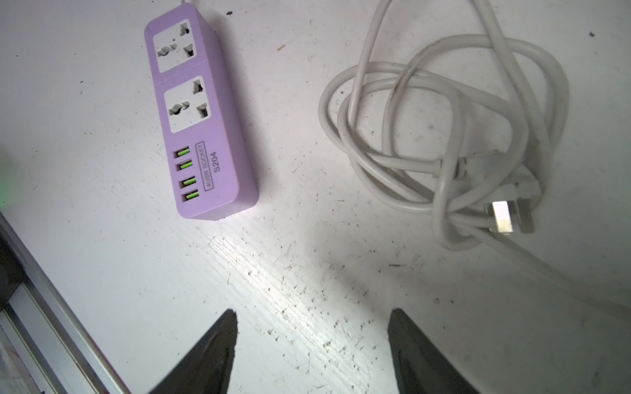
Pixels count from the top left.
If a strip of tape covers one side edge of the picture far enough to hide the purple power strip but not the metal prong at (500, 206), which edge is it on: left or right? Left
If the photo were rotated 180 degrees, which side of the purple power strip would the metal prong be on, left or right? Left
